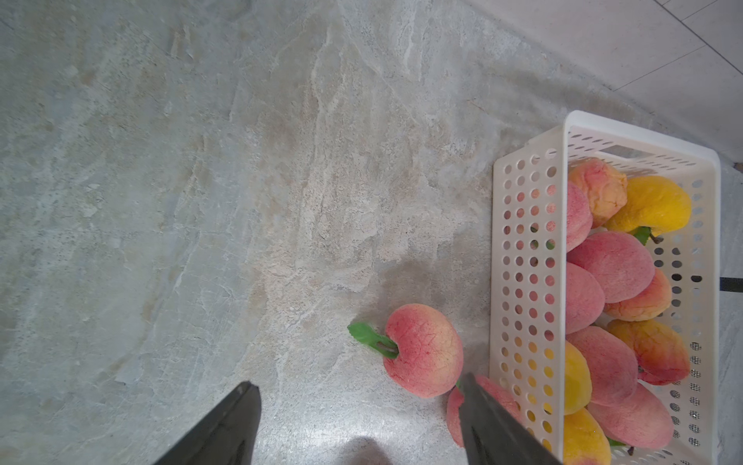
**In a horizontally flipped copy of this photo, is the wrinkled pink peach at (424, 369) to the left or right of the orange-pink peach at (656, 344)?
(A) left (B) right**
B

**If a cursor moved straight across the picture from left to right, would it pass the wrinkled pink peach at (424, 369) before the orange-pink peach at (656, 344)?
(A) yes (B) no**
A

